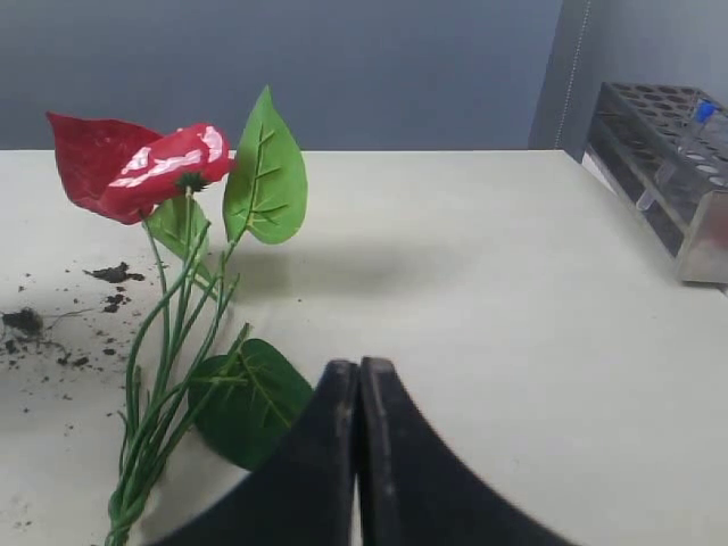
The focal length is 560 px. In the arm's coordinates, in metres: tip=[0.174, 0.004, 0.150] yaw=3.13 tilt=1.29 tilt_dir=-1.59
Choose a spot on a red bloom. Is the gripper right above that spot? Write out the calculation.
Red bloom: at (120, 167)
Spot straight below the gripper: below the image
Error right in the image ≈ -0.187 m
Error up in the image ≈ 0.324 m
Image right, in the arm's axes = (cos(yaw), sin(yaw)) = (cos(3.13), sin(3.13)) = (-1.000, 0.012)
Image up, in the arm's axes = (-sin(yaw), cos(yaw)) = (-0.012, -1.000)
Move = error right · image right + error up · image up = -0.187 · (-1.000, 0.012) + 0.324 · (-0.012, -1.000) = (0.183, -0.326) m
Target = tip + move = (0.174, 0.004) + (0.183, -0.326) = (0.357, -0.322) m
Length of the move = √(0.183² + (-0.326)²) = 0.374 m
Lined up (within 0.02 m)? 0.374 ≥ 0.02, so no
